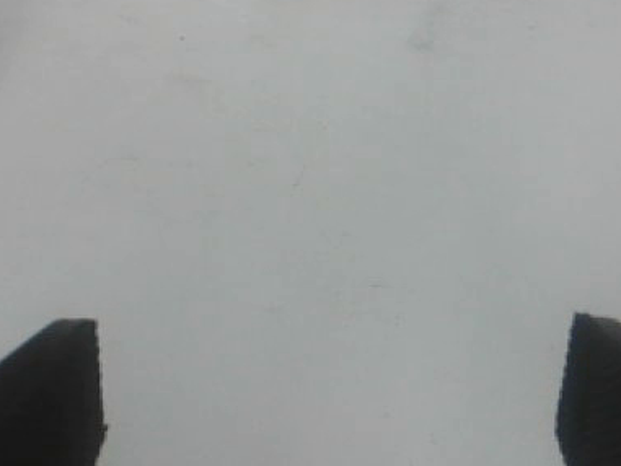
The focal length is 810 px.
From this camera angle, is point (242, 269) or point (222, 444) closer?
point (222, 444)

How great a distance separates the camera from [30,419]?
0.10 m

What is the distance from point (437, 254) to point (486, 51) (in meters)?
0.14

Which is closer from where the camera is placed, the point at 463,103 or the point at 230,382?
the point at 230,382

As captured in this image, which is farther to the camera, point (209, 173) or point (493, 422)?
point (209, 173)

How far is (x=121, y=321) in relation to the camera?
39.4cm

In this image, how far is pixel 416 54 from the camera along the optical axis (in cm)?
47.3

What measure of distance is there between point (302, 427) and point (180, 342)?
71mm

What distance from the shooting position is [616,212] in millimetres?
410

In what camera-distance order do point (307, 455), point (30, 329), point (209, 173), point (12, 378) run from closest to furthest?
point (12, 378), point (307, 455), point (30, 329), point (209, 173)

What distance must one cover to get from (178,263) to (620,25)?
29.5cm

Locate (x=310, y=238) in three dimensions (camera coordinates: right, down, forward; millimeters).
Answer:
(0, 3, 412)

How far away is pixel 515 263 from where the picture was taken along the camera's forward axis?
0.40 meters

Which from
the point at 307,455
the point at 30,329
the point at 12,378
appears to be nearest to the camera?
the point at 12,378

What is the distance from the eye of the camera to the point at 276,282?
0.40m

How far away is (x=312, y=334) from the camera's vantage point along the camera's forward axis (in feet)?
1.26

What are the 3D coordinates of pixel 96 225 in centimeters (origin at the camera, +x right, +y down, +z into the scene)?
(-11.0, -0.4, 42.3)

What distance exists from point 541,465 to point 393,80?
0.22 meters

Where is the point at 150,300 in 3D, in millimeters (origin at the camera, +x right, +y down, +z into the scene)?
(-77, 32, 399)

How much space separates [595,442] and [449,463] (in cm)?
25.3

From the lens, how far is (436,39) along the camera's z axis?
1.571 feet

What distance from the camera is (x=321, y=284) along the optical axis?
39.8cm

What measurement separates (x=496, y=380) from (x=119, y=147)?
0.766 feet
